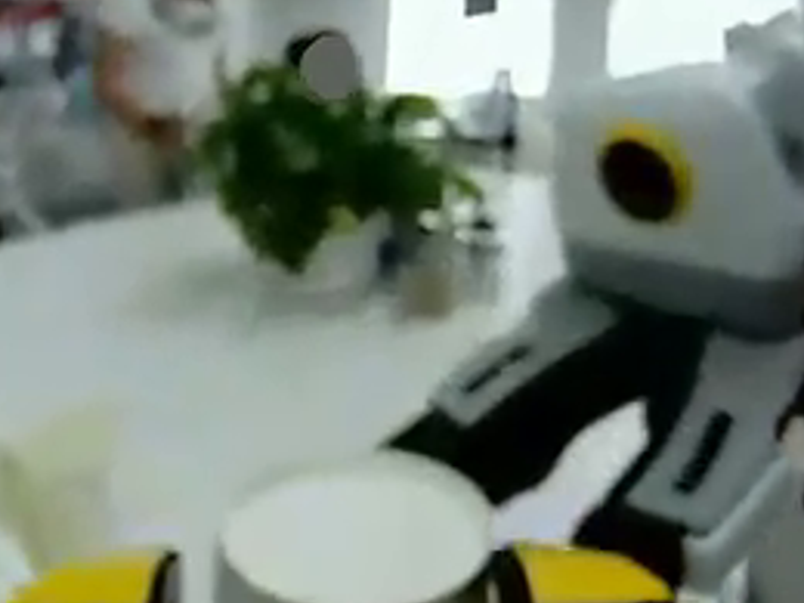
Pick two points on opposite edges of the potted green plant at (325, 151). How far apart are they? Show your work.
Actual span ≈ 30.1 cm
Opposite edges: (219, 197), (435, 105)
Apparent span = √((435 − 219)² + (197 − 105)²) = 235 px
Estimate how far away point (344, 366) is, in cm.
70.3
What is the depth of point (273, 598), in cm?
9.9
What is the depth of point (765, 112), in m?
0.129
